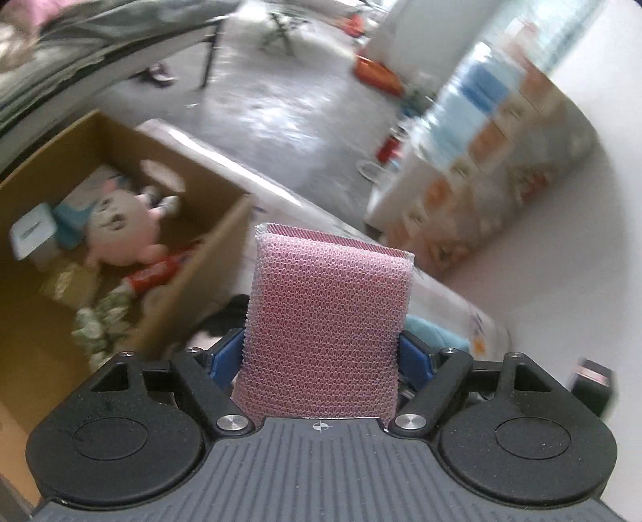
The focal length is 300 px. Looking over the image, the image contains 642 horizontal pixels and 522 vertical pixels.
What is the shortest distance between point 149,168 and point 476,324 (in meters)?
0.541

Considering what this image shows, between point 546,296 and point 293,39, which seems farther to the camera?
point 293,39

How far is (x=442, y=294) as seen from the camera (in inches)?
17.83

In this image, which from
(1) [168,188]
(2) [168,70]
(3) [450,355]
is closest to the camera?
(3) [450,355]

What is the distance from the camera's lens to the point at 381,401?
120 millimetres

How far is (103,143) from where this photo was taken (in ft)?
1.042

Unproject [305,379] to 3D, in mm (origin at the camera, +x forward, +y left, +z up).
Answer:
(117, 7, -46)

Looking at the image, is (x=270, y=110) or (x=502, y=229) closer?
(x=502, y=229)

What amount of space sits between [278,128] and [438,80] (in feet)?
4.128

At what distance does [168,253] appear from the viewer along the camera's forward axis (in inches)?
13.08

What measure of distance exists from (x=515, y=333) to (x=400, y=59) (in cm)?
207.8

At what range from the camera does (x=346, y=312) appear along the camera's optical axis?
124 millimetres

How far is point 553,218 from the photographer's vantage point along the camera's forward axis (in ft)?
1.581

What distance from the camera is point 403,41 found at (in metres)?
1.664

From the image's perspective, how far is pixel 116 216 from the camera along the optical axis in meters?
0.263

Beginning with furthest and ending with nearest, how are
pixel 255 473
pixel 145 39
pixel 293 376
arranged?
1. pixel 145 39
2. pixel 293 376
3. pixel 255 473

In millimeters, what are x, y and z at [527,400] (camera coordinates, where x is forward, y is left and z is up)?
(60, -54, -36)

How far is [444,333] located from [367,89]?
1.850 m

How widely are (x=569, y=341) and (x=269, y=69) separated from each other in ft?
5.831

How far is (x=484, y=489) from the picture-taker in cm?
3.7

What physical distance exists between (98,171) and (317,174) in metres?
0.872

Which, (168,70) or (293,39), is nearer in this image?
(168,70)

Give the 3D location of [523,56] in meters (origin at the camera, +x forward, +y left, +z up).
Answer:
(0.515, -0.532, 0.553)
